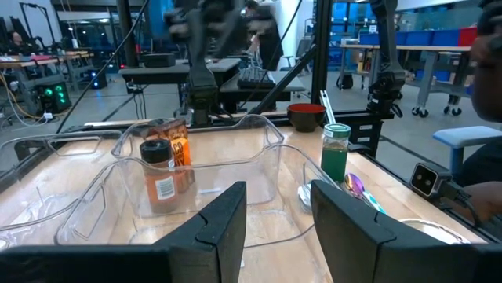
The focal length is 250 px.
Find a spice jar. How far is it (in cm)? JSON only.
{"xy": [155, 149], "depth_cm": 36.1}
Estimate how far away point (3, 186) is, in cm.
48.0
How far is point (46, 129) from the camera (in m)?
3.23
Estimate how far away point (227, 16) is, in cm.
40.7
